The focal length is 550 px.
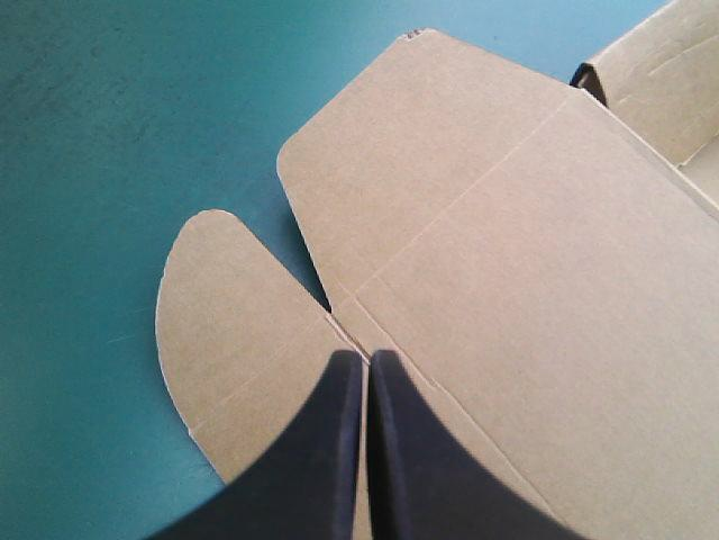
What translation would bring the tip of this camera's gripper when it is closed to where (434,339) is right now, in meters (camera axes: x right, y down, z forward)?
(0.039, 0.018, 0.168)

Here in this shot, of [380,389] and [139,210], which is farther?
[139,210]

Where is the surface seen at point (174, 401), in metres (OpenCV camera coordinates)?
(-0.103, 0.088, 0.315)

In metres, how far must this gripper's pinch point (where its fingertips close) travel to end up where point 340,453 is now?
0.044

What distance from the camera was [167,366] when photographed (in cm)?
31.8

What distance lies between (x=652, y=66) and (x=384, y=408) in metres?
0.310

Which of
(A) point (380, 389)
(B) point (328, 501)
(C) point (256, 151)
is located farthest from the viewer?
(C) point (256, 151)

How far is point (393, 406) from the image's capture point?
93 mm

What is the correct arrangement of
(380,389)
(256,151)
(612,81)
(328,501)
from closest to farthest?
1. (328,501)
2. (380,389)
3. (612,81)
4. (256,151)

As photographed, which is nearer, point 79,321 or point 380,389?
point 380,389

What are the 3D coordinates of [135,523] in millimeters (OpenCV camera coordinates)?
(-113, 142, 284)

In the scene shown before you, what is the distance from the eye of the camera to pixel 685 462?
246 mm

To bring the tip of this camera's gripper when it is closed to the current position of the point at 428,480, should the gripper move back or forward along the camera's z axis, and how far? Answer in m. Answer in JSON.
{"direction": "back", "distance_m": 0.050}

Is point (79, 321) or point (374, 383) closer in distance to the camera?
point (374, 383)

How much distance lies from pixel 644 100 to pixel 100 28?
0.374 m

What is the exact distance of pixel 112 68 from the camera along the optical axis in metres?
0.398

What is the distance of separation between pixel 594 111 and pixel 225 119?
0.238 metres

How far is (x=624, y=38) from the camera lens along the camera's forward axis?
0.304 m

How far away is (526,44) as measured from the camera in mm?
438

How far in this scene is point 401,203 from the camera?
320mm

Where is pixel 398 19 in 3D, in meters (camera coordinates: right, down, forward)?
(0.032, -0.176, 0.438)

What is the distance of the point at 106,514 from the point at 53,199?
19.1 centimetres

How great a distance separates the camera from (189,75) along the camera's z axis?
401mm

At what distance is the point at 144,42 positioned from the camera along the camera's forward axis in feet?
1.343

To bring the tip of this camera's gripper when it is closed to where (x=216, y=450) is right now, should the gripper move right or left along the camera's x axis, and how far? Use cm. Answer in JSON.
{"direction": "left", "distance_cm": 7.7}

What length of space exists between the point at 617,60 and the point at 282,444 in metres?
0.301

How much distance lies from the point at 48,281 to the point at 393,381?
299 mm
